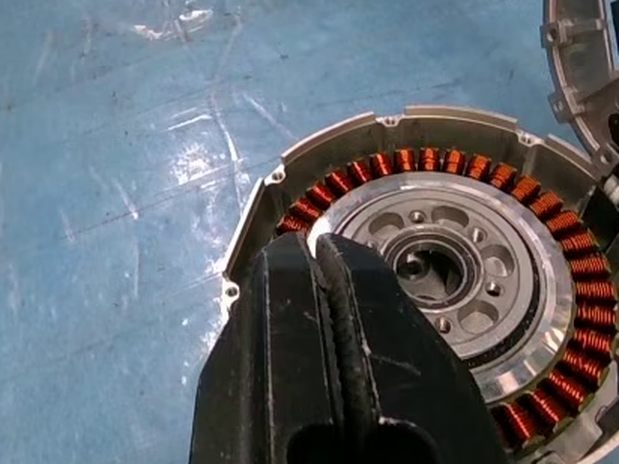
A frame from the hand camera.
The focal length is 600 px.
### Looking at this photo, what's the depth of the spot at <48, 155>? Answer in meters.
Approximately 0.210 m.

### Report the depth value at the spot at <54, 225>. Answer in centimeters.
Approximately 19.0 cm.

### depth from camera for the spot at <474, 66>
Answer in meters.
Approximately 0.212 m.

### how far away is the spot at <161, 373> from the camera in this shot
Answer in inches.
Approximately 6.2 in.

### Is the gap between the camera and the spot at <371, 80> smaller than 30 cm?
Yes.

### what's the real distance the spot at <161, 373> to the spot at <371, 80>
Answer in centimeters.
Approximately 12.5 cm.

